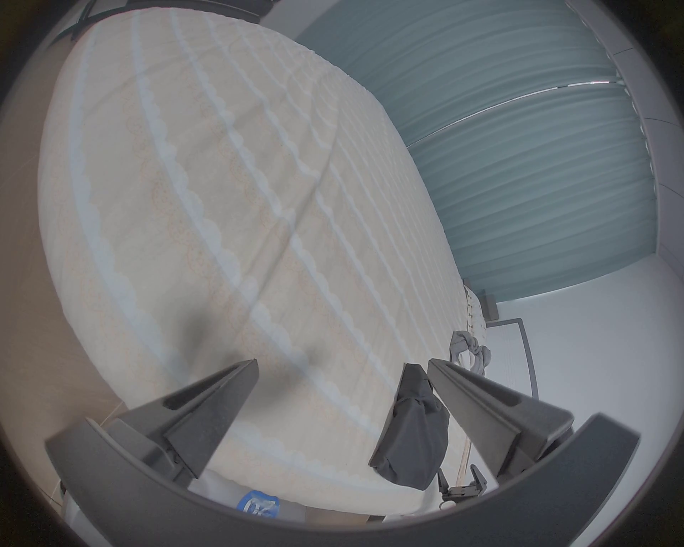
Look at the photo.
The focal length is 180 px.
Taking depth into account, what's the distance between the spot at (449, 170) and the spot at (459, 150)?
My estimate is 17.6 cm.
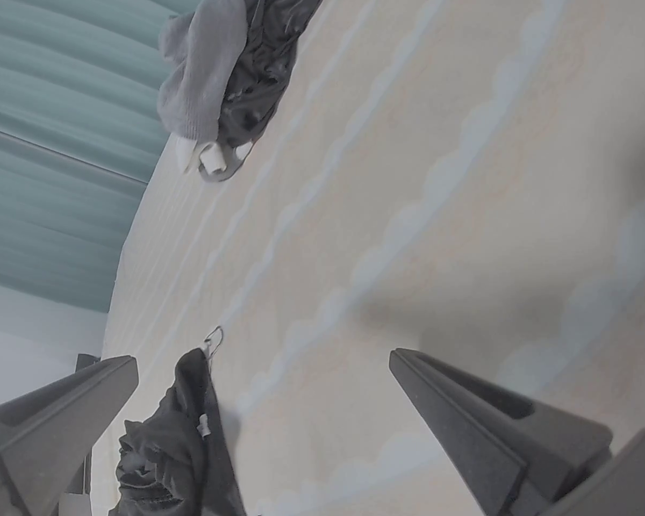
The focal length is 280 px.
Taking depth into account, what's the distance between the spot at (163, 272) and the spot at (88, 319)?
My estimate is 250.1 cm.
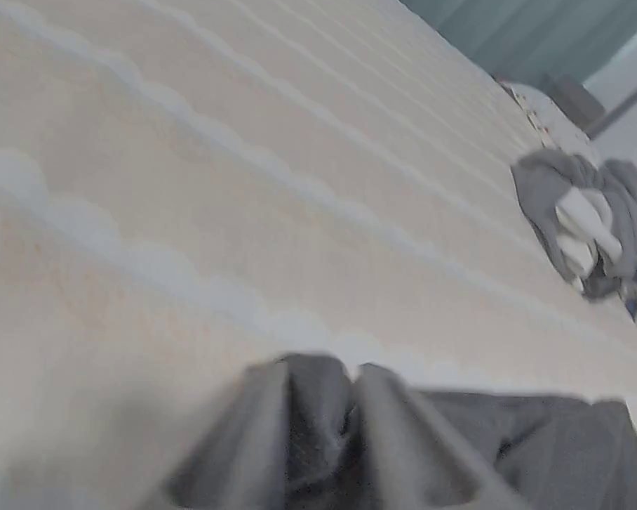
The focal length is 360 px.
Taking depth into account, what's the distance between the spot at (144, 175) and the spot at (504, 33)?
My estimate is 164.2 cm.
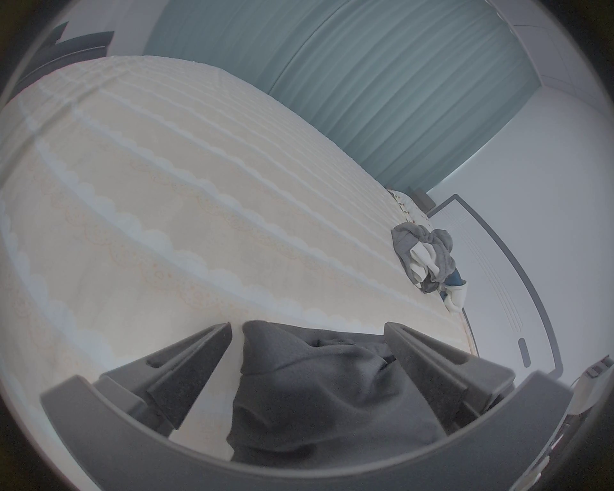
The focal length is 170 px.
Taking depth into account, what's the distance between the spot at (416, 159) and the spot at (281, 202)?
My estimate is 163.2 cm.
